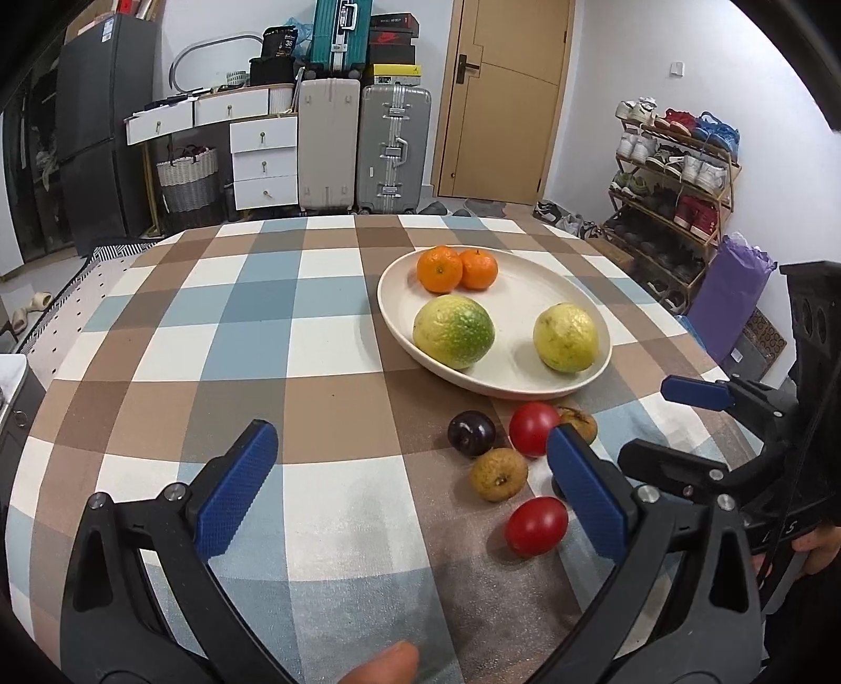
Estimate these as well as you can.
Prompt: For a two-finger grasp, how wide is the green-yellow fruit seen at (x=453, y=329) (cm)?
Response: 6.0 cm, roughly.

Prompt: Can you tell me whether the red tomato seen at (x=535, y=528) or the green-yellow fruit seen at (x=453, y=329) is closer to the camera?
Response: Closer: the red tomato

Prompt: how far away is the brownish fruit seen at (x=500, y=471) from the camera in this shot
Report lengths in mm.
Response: Roughly 169 mm from the viewpoint.

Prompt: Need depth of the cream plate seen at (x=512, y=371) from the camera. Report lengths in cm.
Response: It's about 27.1 cm away.

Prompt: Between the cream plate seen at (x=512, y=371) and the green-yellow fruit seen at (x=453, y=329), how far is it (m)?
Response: I'd say 0.077 m.

